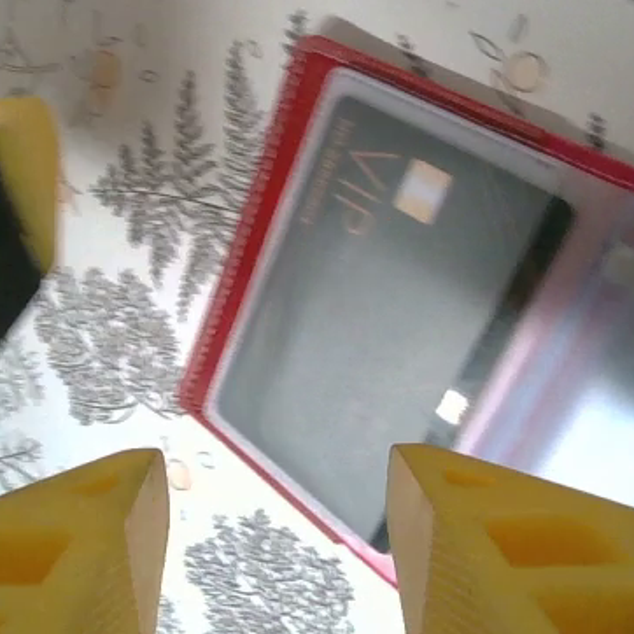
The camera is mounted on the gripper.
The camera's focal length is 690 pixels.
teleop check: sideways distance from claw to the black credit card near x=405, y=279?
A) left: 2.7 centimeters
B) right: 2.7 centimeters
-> B
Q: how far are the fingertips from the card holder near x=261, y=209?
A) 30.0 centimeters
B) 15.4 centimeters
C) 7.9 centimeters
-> C
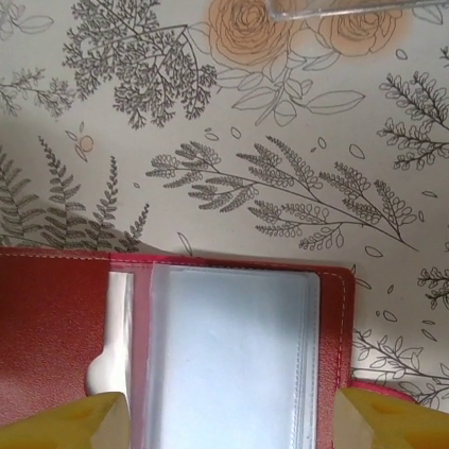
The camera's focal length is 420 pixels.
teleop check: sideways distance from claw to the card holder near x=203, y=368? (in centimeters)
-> Left: 1.0 centimeters
